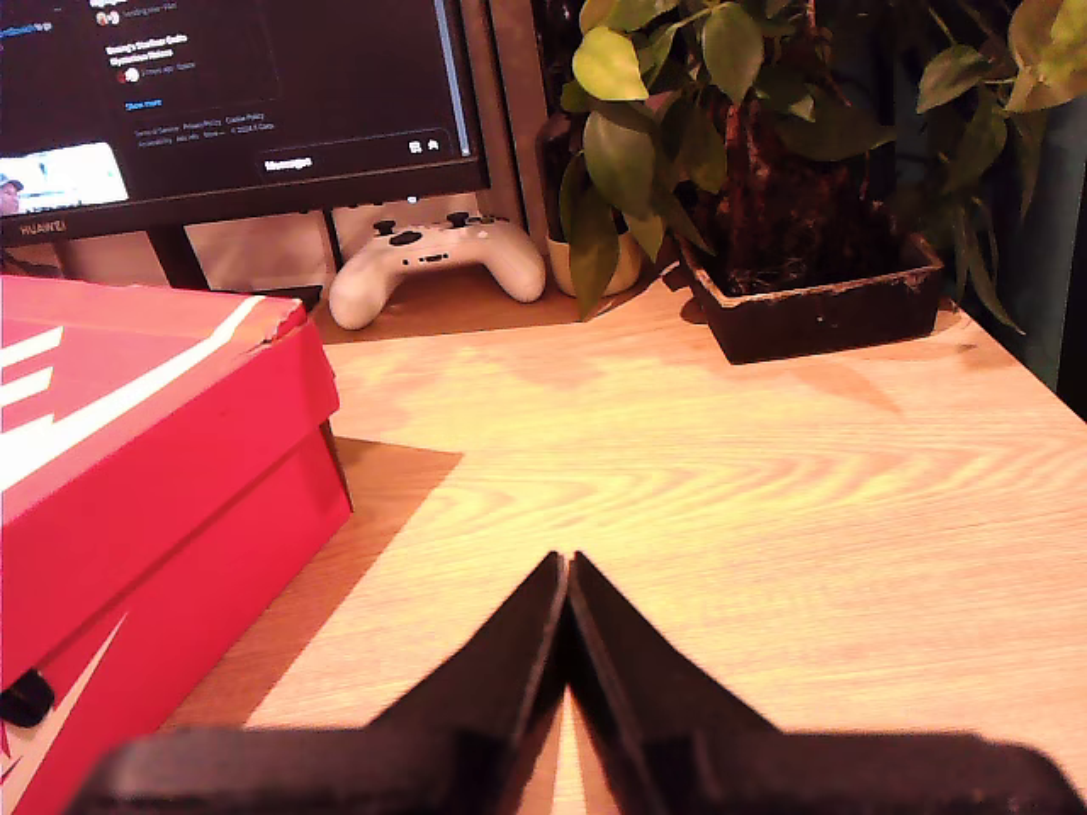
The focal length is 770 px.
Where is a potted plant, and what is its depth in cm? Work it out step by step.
Position in the image: (722, 140)
Edges: (563, 180), (1031, 180)
Size in pixels = 1031 − 563 = 468 px
Physical size ≈ 25.3 cm
Distance from the camera = focal length × physical size ÷ size in pixels = 770 × 25.3 ÷ 468 = 41.6 cm
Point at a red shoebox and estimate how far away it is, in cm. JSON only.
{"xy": [172, 479], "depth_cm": 27.2}
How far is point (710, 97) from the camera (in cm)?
40.6
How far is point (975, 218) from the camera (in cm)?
41.8
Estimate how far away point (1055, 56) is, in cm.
29.6
